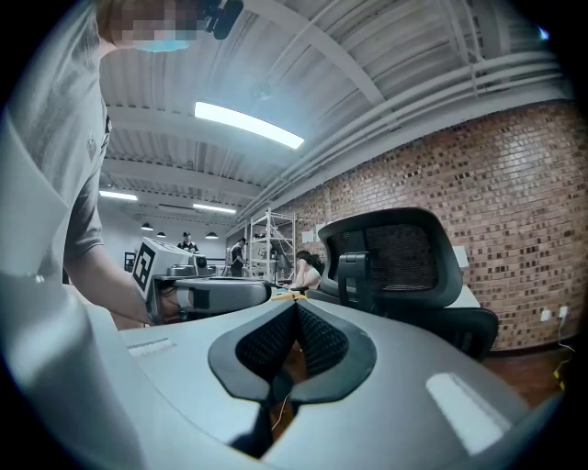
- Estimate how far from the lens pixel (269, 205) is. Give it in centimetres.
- ~389.3 cm
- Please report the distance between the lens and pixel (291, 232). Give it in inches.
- ~112.4 in
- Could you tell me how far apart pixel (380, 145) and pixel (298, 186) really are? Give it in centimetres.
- ~174.5 cm
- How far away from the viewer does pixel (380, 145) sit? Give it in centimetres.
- ~145.2 cm
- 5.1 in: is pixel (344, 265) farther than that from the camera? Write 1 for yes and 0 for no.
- 1
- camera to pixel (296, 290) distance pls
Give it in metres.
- ~1.764 m
